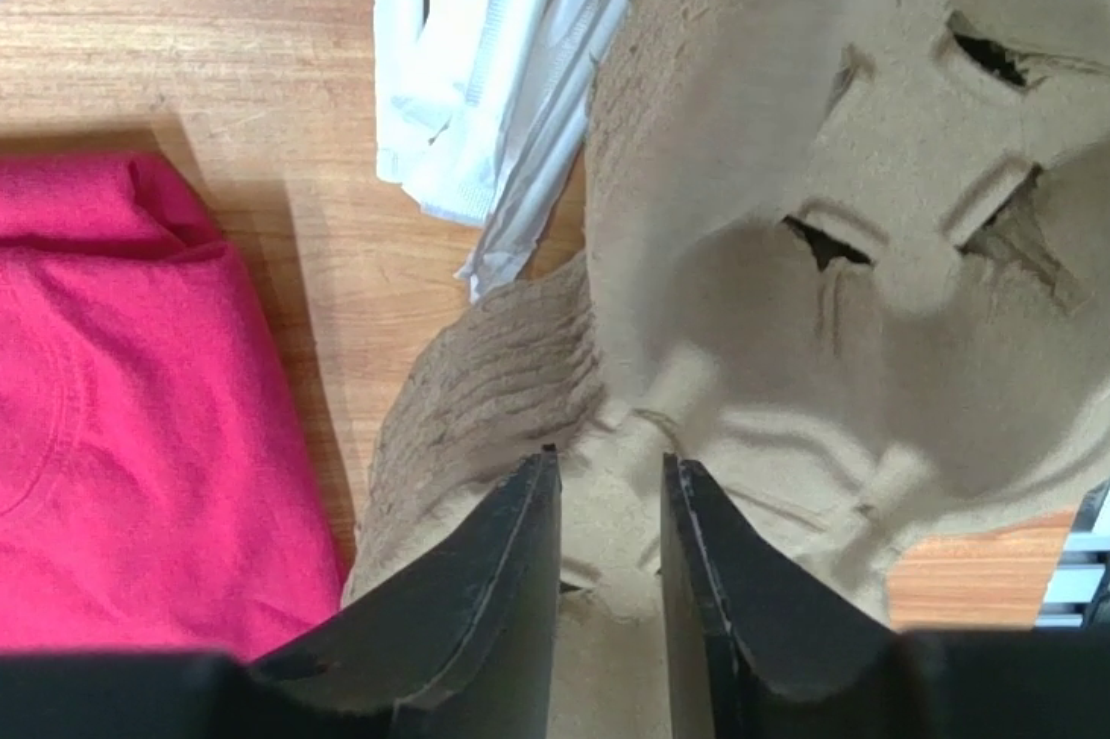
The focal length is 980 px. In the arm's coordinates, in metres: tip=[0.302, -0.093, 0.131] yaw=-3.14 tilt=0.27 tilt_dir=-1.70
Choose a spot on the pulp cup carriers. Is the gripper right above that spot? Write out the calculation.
Pulp cup carriers: at (998, 272)
Spot straight below the gripper: (604, 418)
Offset right in the image ≈ 0.072 m
Offset up in the image ≈ 0.010 m
Image right, in the arm's axes = (cos(yaw), sin(yaw)) = (cos(-3.14), sin(-3.14)) = (-1.000, -0.002)
Image up, in the arm's axes = (-sin(yaw), cos(yaw)) = (0.002, -1.000)
Move = offset right · image right + offset up · image up = 0.072 · (-1.000, -0.002) + 0.010 · (0.002, -1.000) = (-0.072, -0.010) m
New position = tip + move = (0.302, -0.093) + (-0.072, -0.010) = (0.230, -0.103) m
Distance to move = √((-0.072)² + (-0.010)²) = 0.073 m
Lined up (within 0.02 m)? 0.073 ≥ 0.02, so no
